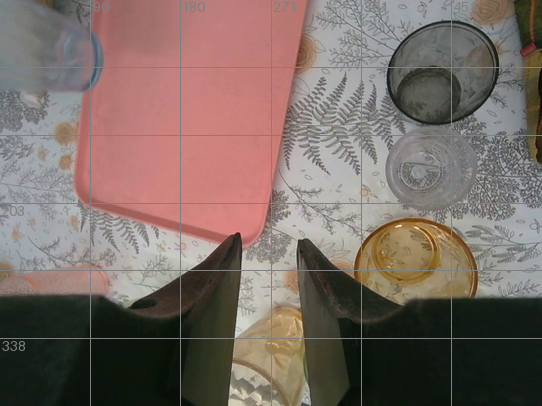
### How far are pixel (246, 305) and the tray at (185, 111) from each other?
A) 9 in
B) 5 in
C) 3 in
A)

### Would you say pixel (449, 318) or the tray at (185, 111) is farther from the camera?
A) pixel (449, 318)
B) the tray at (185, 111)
B)

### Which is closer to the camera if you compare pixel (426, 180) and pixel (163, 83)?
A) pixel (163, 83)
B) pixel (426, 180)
B)

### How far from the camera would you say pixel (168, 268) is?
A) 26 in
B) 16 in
B)

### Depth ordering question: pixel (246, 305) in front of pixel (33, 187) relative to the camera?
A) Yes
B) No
A)

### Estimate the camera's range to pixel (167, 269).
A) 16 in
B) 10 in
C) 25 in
A)

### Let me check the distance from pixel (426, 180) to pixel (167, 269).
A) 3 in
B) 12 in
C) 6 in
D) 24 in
B)

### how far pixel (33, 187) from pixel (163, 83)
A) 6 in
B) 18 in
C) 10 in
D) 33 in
C)

